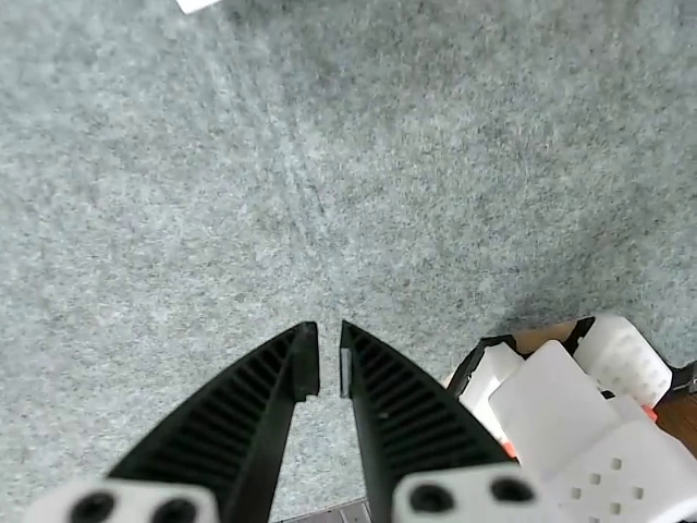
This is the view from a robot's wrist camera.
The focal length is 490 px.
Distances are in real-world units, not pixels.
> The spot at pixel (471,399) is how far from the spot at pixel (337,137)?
~14.5 cm
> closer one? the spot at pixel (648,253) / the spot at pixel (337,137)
The spot at pixel (337,137)
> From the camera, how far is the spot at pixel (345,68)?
~16.1 cm
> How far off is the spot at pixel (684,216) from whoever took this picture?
~20.9 cm
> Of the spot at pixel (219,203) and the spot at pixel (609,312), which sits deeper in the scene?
The spot at pixel (609,312)
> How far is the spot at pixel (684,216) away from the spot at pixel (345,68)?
~15.8 cm
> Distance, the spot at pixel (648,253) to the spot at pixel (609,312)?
~3.2 cm
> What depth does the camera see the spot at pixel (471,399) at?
~24.0 cm
